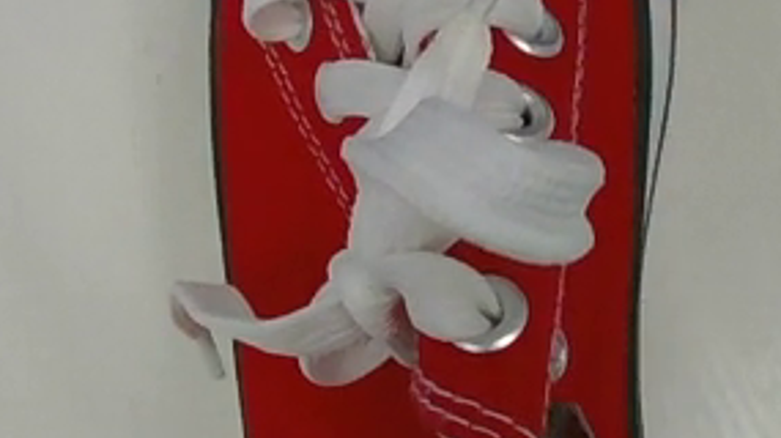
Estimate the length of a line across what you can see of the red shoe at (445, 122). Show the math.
True size ~ 7.3 cm
Edge pixels: (213, 107), (656, 137)
Apparent size = sqrt((656 - 213)**2 + (137 - 107)**2) = 444 px
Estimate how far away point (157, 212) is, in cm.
28.6
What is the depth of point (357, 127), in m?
0.152
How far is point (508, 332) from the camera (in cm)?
12.4
